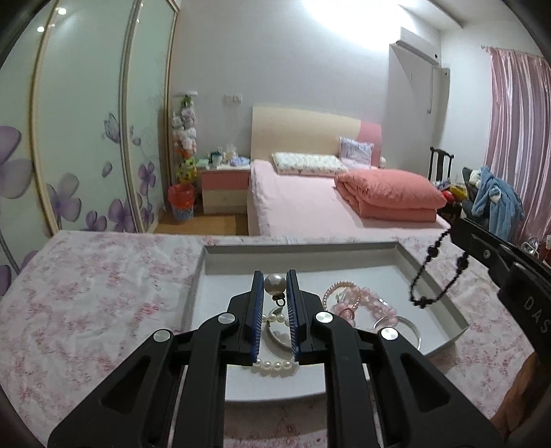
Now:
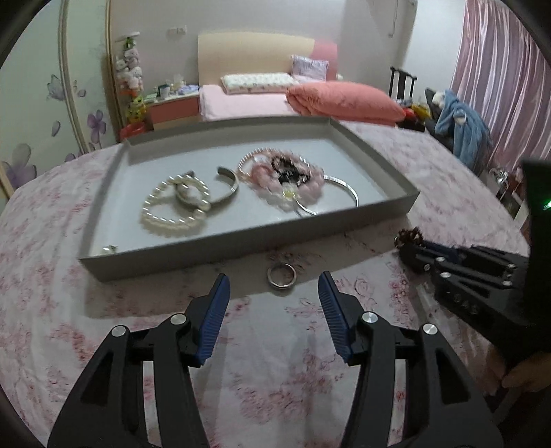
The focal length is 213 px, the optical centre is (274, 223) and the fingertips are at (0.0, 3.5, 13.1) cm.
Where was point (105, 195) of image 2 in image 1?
[192, 312]
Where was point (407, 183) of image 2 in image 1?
[462, 319]
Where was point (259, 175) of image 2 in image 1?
[344, 317]
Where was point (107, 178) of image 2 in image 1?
[192, 293]
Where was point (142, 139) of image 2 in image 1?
[218, 250]
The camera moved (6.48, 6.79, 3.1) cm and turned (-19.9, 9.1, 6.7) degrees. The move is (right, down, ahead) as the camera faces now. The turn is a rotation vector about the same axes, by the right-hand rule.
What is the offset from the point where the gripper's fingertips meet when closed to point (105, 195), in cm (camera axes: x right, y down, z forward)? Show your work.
Same point in image 1: (192, 312)
Lens distortion: too large to triangulate
Depth by eye ≈ 16.7 cm
Right of the camera ≈ -17.5 cm
Down from the camera ≈ -2.9 cm
From the fingertips = (right, down, depth) - fingertips = (-17.5, -2.9, 16.7) - (0.0, 3.5, 13.1) = (-17.5, -6.4, 3.6) cm
Between the fingers? no
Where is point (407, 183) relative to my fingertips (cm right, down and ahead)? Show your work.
Same point in image 1: (462, 319)
Lens distortion: too large to triangulate
Depth by eye ≈ 20.5 cm
Right of the camera ≈ 15.1 cm
Down from the camera ≈ -4.6 cm
From the fingertips = (right, down, depth) - fingertips = (15.1, -4.6, 20.5) - (0.0, 3.5, 13.1) = (15.1, -8.1, 7.4) cm
Between the fingers? no
